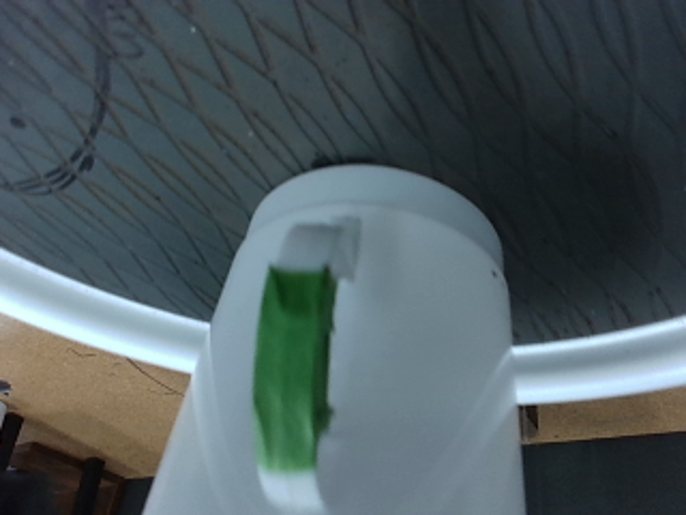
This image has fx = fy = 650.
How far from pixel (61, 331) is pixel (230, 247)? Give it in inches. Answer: 2.5 in
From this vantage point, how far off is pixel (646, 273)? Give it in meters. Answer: 0.158 m
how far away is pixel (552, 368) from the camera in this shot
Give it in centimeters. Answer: 18.6 cm
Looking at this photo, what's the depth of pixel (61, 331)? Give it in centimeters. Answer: 19.5 cm
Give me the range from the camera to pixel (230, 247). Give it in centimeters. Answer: 17.2 cm
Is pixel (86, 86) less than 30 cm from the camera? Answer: Yes
